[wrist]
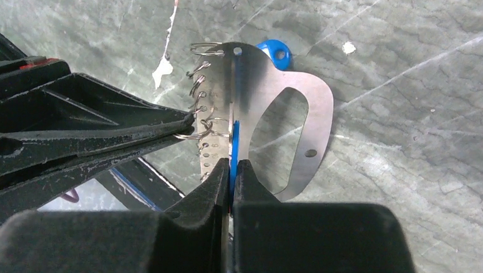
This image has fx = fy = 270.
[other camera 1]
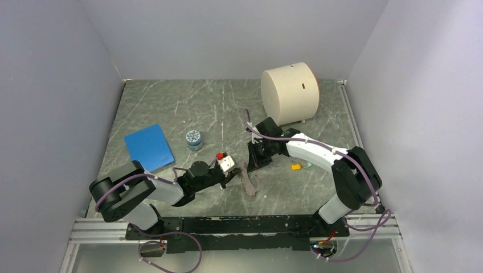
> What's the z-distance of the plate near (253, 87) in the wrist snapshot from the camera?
15.6 cm
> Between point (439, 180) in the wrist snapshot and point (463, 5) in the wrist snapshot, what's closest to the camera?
point (463, 5) in the wrist snapshot
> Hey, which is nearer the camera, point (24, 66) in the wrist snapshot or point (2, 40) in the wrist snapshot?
point (24, 66) in the wrist snapshot
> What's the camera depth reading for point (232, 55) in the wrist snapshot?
14.4 cm
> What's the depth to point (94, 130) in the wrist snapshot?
13.5 cm
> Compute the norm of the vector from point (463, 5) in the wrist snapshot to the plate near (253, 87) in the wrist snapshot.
10.5 cm
